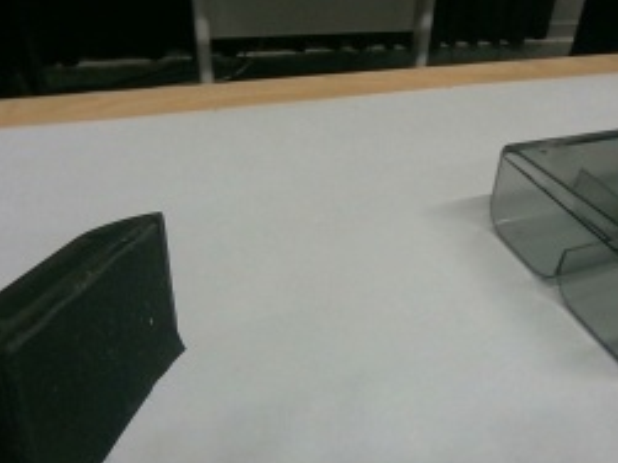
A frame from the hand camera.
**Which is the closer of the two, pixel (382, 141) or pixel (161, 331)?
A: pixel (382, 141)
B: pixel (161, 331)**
B

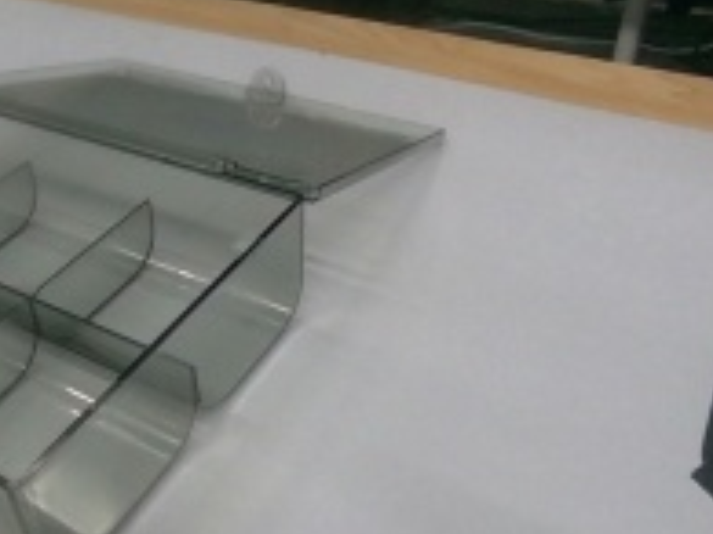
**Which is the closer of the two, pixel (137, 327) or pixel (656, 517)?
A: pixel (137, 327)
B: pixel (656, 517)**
B

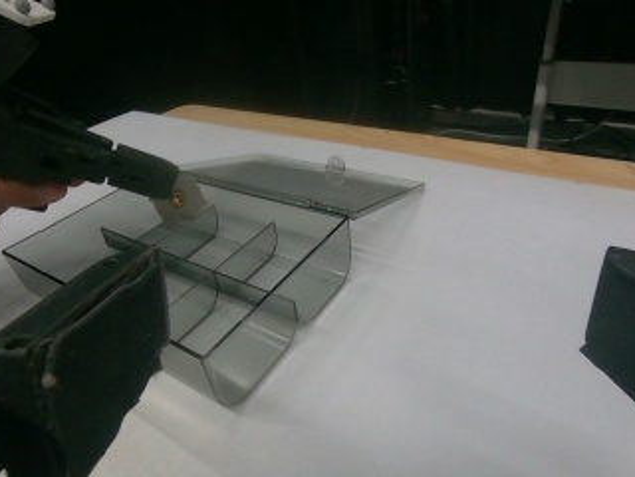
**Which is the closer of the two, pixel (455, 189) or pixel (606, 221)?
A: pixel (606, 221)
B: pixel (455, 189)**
A

